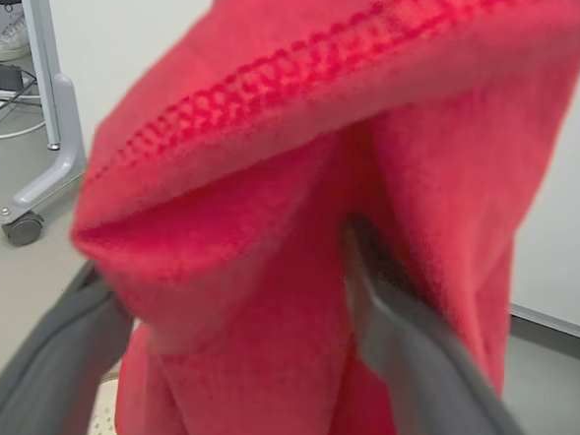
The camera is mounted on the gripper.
pixel (63, 353) depth estimate ... 6.8 cm
pixel (537, 336) behind pixel (18, 397) (depth) ... 71.9 cm
deeper object, pixel (7, 239) vs pixel (22, 131) ... pixel (22, 131)
pixel (116, 87) range from camera ... 75.1 cm
pixel (63, 353)–pixel (18, 397) distance ... 0.8 cm
pixel (50, 270) camera depth ... 75.8 cm
